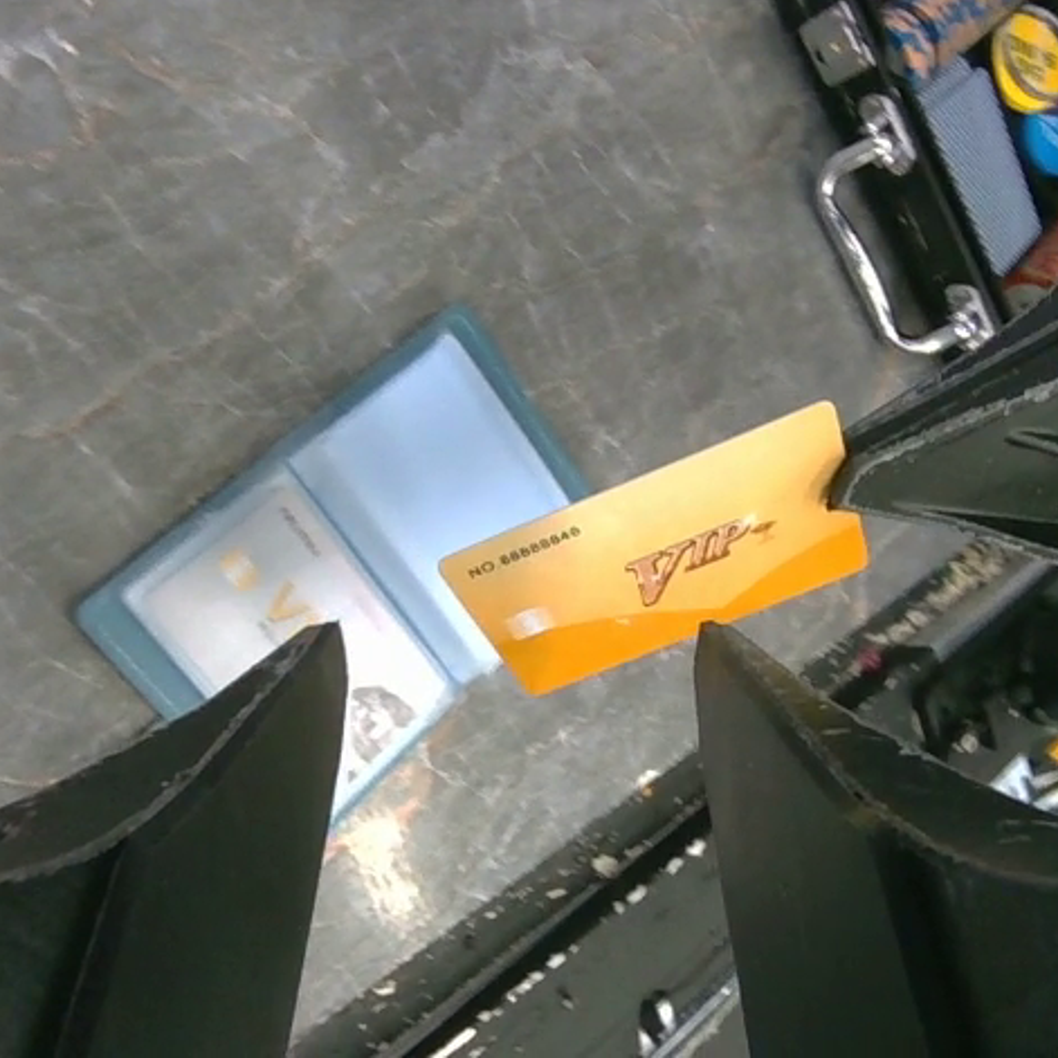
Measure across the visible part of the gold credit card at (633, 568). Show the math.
Actual size ≈ 7.6 cm
Opposite edges: (483, 629), (822, 493)
Apparent size = √((822 − 483)² + (629 − 493)²) = 365 px
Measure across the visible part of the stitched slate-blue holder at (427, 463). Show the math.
Actual size ≈ 9.8 cm
Opposite edges: (265, 457), (455, 693)
Apparent size = √((455 − 265)² + (693 − 457)²) = 303 px
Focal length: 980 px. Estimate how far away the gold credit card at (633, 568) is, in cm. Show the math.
Distance = focal length × actual size ÷ apparent size = 980 × 7.6 ÷ 365 = 20.4 cm
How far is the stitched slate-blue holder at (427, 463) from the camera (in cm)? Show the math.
Distance = focal length × actual size ÷ apparent size = 980 × 9.8 ÷ 303 = 31.7 cm
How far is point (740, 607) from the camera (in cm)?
21.6
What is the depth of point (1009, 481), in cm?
20.1
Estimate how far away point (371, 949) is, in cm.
31.8
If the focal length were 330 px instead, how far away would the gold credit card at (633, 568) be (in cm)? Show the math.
Distance = focal length × actual size ÷ apparent size = 330 × 7.6 ÷ 365 = 6.9 cm
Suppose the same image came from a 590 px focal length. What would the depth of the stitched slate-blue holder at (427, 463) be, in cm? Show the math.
Distance = focal length × actual size ÷ apparent size = 590 × 9.8 ÷ 303 = 19.1 cm
